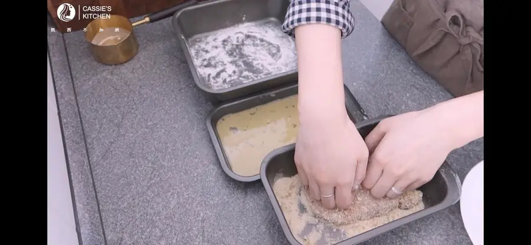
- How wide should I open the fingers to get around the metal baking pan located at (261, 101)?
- 12.3 cm
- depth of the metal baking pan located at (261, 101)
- 77.9 cm
